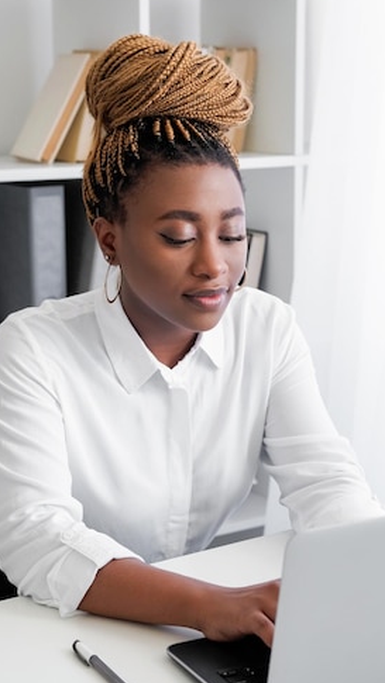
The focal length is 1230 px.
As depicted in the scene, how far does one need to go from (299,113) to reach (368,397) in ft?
2.17

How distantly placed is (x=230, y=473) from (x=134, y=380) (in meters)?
0.21

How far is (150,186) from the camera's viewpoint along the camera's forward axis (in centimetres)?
153

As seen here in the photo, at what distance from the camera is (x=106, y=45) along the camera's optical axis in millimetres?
2568

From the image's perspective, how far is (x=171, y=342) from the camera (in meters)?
1.67

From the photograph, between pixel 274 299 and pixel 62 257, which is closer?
pixel 274 299

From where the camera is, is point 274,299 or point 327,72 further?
point 327,72

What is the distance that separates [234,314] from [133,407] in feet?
0.74

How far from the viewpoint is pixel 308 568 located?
3.28 ft

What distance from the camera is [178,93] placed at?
1.53 metres

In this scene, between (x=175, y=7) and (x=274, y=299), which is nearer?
(x=274, y=299)

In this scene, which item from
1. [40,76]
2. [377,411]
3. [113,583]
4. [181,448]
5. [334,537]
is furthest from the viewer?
[40,76]

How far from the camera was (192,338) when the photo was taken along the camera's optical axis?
66.4 inches

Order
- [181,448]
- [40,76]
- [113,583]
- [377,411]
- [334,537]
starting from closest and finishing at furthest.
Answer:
1. [334,537]
2. [113,583]
3. [181,448]
4. [377,411]
5. [40,76]

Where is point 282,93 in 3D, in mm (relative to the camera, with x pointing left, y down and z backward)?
(-196, -538, -2670)

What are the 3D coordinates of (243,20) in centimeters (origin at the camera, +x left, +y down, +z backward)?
(-11, -72, -276)

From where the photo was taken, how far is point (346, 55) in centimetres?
245

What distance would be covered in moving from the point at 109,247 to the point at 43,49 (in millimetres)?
1306

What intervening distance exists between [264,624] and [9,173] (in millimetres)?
1374

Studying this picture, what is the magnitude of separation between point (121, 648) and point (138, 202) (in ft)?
1.87

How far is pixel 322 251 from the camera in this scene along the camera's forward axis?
252cm

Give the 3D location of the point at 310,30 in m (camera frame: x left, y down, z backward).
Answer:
(-0.28, -0.74, -2.94)

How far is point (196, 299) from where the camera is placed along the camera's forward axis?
4.93 feet
